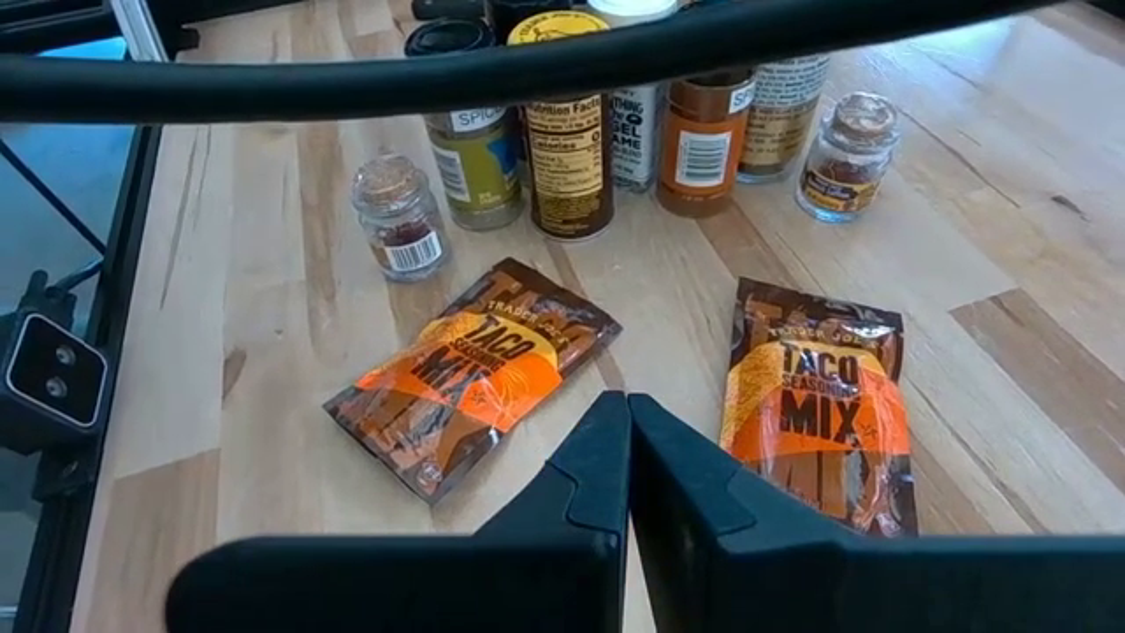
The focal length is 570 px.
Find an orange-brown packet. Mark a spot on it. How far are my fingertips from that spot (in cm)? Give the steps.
Where the fingertips would meet: at (628, 416), depth ≈ 10.9 cm
Orange-brown packet: at (814, 410), depth ≈ 23.5 cm
Forward = object depth − fingertip depth = 23.5 − 10.9 = 12.6 cm
Right of the fingertips ≈ 8.9 cm
Down from the fingertips ≈ 1.9 cm
Distance = √(forward² + right² + down²) = √(12.6² + 8.9² + 1.9²) = 15.5 cm
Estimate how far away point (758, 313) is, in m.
0.278
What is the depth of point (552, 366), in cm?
26.4
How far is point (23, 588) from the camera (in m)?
0.223
